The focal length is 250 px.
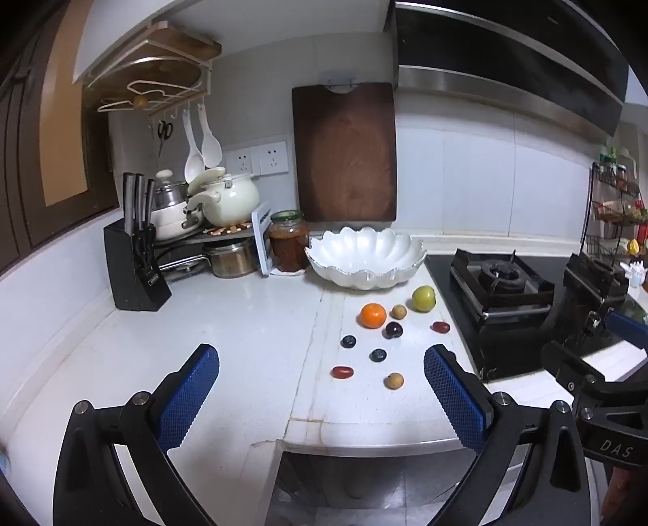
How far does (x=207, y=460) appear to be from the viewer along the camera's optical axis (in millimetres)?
213

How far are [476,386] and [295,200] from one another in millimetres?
696

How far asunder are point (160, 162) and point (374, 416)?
838 millimetres

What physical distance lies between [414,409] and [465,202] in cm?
61.6

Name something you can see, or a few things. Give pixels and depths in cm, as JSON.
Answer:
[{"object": "empty white shell-shaped bowl", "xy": [367, 259], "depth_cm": 66.0}, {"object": "jar", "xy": [288, 241], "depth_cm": 59.1}, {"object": "green apple", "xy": [423, 298], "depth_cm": 42.6}, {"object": "knife block", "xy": [136, 269], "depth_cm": 45.9}, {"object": "wooden cutting board", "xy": [344, 154], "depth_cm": 59.9}]

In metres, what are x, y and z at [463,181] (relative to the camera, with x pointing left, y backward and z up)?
(-0.416, -0.604, 0.274)

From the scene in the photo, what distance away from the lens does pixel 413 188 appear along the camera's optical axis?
2.106ft

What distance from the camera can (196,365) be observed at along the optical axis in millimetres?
89

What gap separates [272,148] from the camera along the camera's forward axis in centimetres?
63.3

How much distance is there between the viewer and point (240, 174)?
22.37 inches

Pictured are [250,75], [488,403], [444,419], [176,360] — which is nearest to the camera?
[488,403]

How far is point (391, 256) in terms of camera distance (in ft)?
2.130

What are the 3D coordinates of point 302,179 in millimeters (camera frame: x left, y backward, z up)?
(51, -644, 262)

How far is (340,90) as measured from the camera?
20.71 inches

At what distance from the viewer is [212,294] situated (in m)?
0.572

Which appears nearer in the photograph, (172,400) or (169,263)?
(172,400)

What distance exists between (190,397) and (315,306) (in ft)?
1.377

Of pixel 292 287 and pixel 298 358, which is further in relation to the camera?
pixel 292 287
